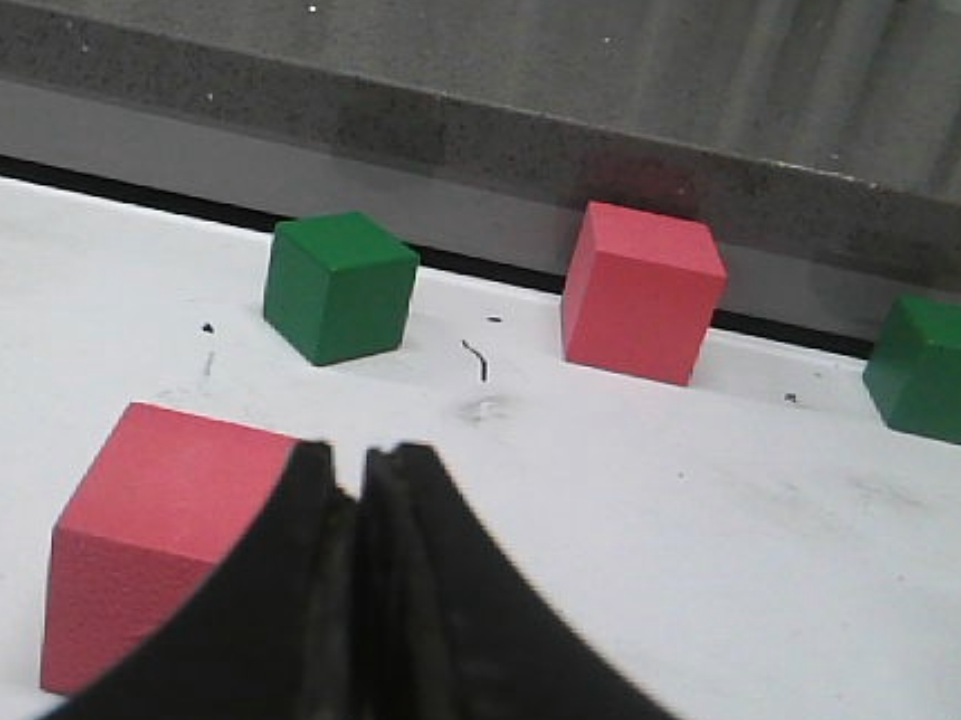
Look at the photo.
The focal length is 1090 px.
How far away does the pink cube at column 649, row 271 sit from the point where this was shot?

49.3 centimeters.

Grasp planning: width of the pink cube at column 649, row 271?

6.8 centimeters.

